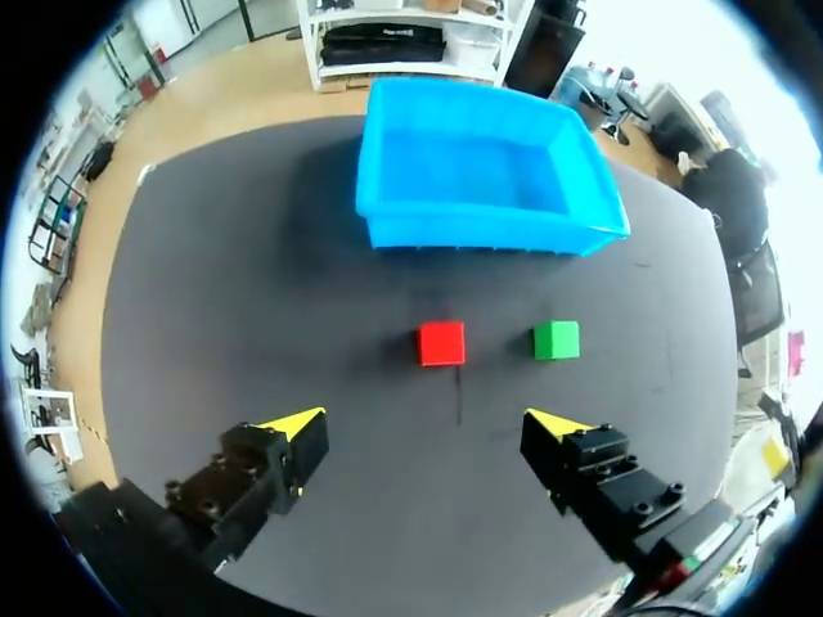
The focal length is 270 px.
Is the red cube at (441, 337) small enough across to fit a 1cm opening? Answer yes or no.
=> No
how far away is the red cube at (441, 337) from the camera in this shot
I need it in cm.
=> 19.0cm
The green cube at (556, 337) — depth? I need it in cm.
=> 19.5cm
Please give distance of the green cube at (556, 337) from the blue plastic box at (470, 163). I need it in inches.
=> 7.6in
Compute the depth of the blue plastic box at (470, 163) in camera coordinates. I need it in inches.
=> 9.9in
